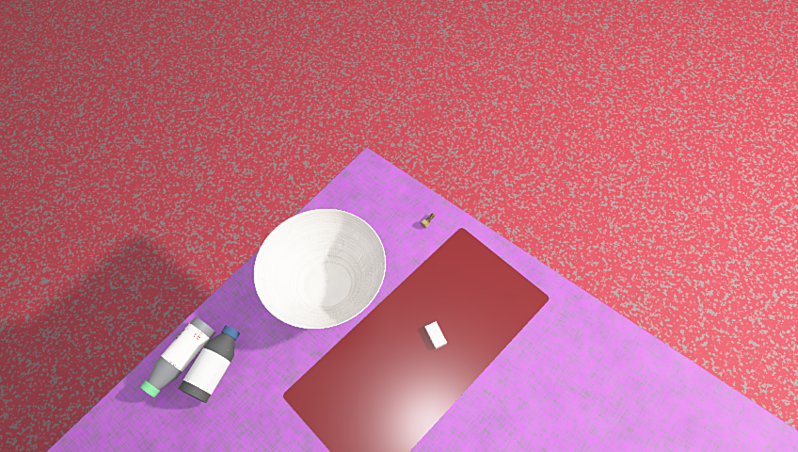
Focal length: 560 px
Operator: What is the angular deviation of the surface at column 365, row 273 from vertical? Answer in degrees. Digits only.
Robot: 43
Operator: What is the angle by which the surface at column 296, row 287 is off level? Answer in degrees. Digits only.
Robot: 44
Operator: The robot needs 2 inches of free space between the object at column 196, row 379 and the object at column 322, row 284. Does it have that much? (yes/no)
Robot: Yes.
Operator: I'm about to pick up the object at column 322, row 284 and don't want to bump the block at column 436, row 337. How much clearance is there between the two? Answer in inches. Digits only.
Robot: 4
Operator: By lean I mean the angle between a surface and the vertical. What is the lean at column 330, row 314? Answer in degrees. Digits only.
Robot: 44
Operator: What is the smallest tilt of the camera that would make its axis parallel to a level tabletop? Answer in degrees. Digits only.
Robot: 60
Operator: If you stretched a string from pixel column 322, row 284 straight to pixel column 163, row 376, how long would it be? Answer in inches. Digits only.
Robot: 12
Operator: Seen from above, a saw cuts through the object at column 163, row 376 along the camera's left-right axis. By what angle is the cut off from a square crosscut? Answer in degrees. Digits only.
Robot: 38
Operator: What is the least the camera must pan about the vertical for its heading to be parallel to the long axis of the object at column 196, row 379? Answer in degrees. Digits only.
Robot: 28
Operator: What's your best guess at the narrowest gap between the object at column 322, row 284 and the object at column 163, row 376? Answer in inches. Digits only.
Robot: 4
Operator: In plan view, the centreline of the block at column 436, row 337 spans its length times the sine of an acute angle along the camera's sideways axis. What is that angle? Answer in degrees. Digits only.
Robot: 20
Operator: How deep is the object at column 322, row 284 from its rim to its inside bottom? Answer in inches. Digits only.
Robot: 3
